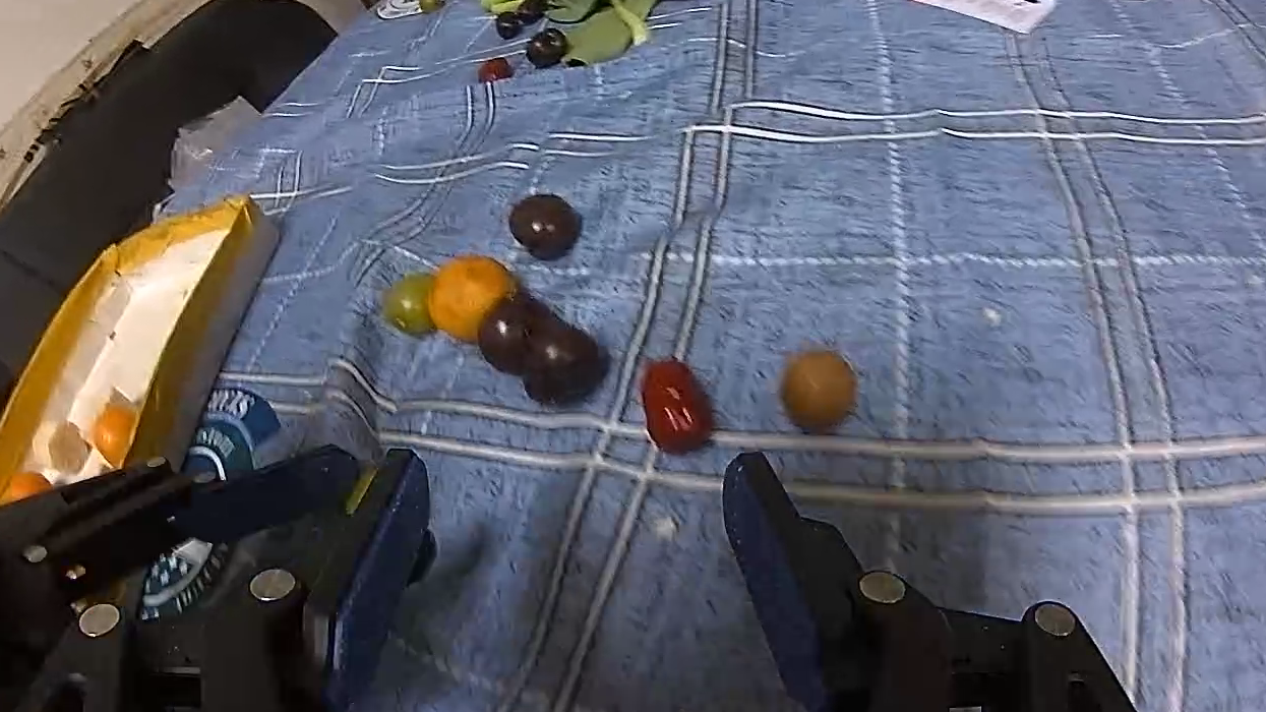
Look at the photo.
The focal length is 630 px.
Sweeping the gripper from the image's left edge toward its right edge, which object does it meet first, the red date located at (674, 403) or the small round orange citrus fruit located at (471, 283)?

the small round orange citrus fruit

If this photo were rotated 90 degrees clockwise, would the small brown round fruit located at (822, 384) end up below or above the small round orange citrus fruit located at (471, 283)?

below

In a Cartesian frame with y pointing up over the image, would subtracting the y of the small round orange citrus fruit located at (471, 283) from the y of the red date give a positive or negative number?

negative

